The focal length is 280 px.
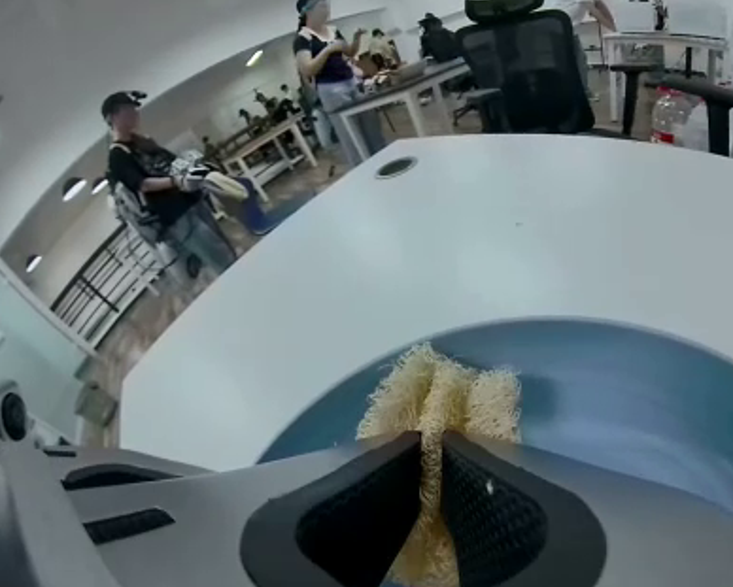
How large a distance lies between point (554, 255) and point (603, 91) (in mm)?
3870

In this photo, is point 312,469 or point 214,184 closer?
point 312,469

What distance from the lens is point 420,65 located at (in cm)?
168.4

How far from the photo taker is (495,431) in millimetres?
102

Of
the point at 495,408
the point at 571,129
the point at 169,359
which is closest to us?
the point at 495,408

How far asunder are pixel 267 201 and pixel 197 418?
13.586ft

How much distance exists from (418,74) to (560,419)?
2.273 meters

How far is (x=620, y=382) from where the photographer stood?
84 mm

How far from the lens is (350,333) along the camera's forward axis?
203 millimetres

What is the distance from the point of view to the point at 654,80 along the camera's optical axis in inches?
66.55

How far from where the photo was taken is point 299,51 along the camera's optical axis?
178.5 cm

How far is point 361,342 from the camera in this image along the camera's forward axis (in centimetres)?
19.1

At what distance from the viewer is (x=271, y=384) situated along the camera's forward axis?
8.11 inches

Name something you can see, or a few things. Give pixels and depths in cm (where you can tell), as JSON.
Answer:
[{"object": "plate", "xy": [701, 421]}, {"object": "sponge", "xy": [441, 406], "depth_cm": 10.9}]

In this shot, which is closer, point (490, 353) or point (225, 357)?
point (490, 353)

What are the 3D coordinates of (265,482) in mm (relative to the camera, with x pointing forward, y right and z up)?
(69, -29, -50)

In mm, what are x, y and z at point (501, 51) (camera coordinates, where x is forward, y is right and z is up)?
(898, 510, 1033)

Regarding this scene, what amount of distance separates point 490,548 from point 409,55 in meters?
6.585
